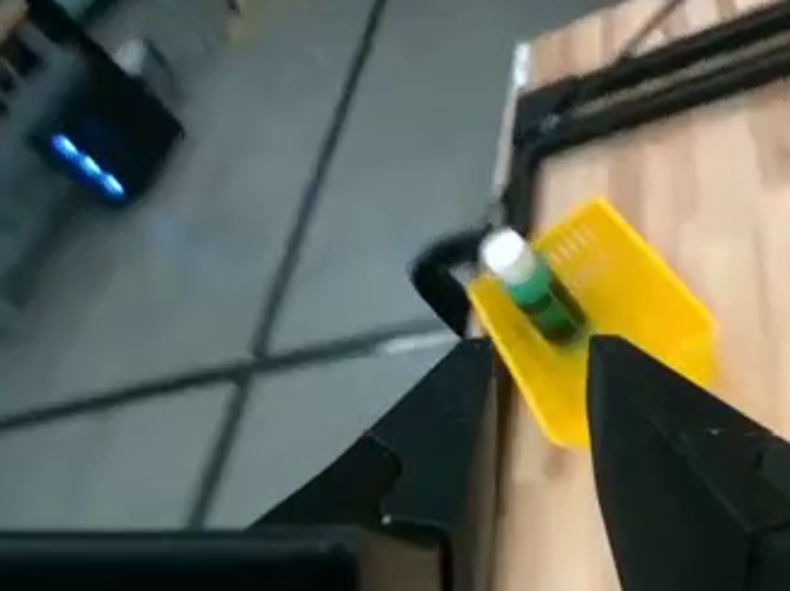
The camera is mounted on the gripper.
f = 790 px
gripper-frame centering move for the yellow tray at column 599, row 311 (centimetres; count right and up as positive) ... 7.3, -17.8
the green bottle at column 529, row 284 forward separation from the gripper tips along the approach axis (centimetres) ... 36.0
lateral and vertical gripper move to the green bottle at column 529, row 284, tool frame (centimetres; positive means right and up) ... 2.1, -14.0
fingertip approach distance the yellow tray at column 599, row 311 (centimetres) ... 40.1
